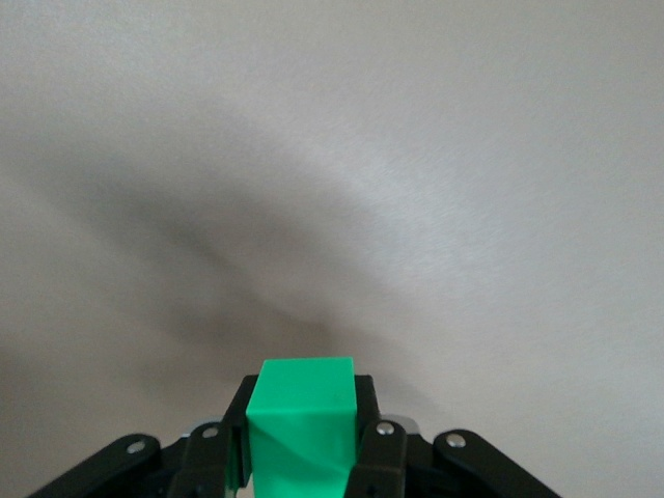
### how much further back is the point at (x=218, y=17) compared to the green cube seen at (x=302, y=431)
(in cm)
5.1 cm

### what depth is the point at (x=360, y=349) at
(in cm)
19.9 cm

### What's the distance from my viewpoint to the point at (x=263, y=291) in cm?
19.5 cm

